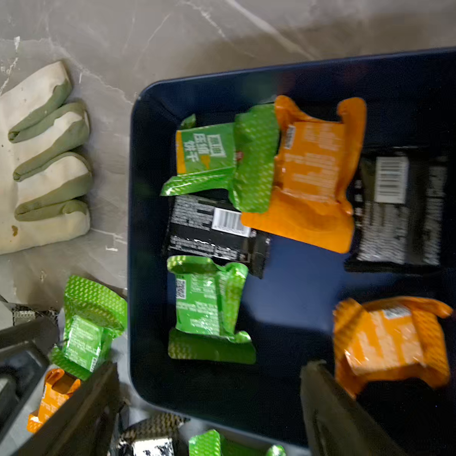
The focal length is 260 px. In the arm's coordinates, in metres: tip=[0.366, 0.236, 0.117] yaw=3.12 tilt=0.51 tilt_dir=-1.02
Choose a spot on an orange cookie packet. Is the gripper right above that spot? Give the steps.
Orange cookie packet: at (389, 334)
Where the gripper would land: (242, 299)
Gap right in the image ≈ 0.088 m
Gap up in the image ≈ -0.009 m
Image right, in the arm's axes = (cos(yaw), sin(yaw)) = (cos(3.12), sin(3.12)) = (-1.000, 0.022)
Image up, in the arm's axes = (-sin(yaw), cos(yaw)) = (-0.022, -1.000)
Move = gap right * image right + gap up * image up = 0.088 * (-1.000, 0.022) + (-0.009) * (-0.022, -1.000) = (-0.088, 0.011) m
New position = tip + move = (0.366, 0.236) + (-0.088, 0.011) = (0.278, 0.247) m
Length of the move = sqrt((-0.088)^2 + 0.011^2) = 0.089 m
Lined up (within 0.02 m)? 0.089 >= 0.02, so no
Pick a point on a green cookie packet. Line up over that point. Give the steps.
Green cookie packet: at (209, 285)
Where the gripper would land: (242, 299)
Gap right in the image ≈ -0.022 m
Gap up in the image ≈ 0.010 m
Image right, in the arm's axes = (cos(yaw), sin(yaw)) = (cos(3.12), sin(3.12)) = (-1.000, 0.022)
Image up, in the arm's axes = (-sin(yaw), cos(yaw)) = (-0.022, -1.000)
Move = gap right * image right + gap up * image up = -0.022 * (-1.000, 0.022) + 0.010 * (-0.022, -1.000) = (0.022, -0.010) m
New position = tip + move = (0.366, 0.236) + (0.022, -0.010) = (0.388, 0.226) m
Length of the move = sqrt(0.022^2 + (-0.010)^2) = 0.024 m
Lined up to begin with (within 0.02 m)? 0.024 >= 0.02, so no
